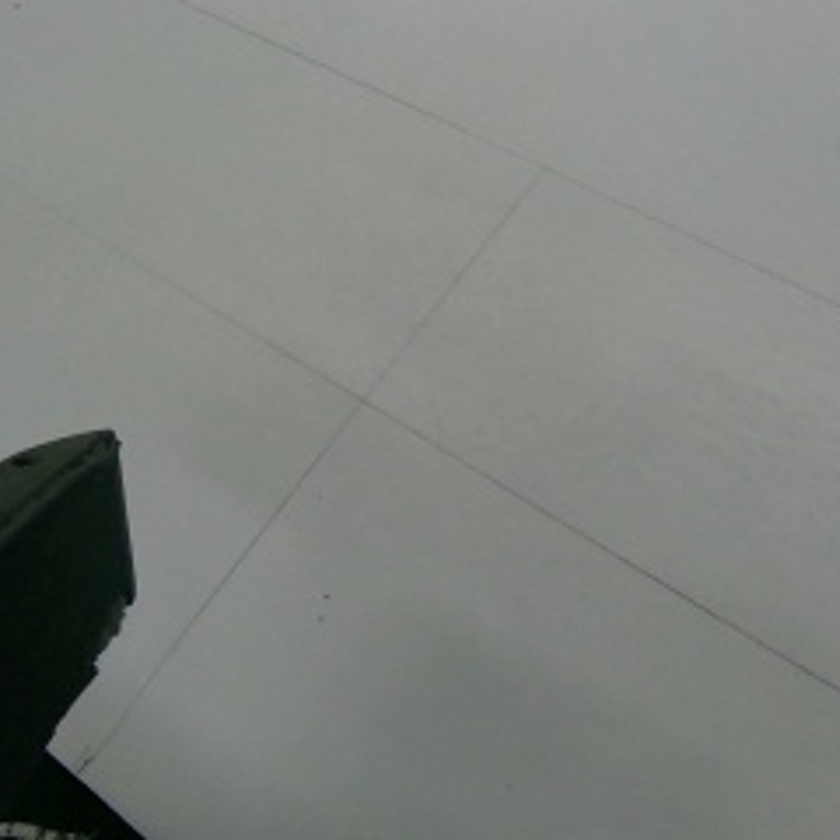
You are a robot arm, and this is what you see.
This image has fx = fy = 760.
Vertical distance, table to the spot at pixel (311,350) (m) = 0.000
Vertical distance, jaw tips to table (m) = 0.077
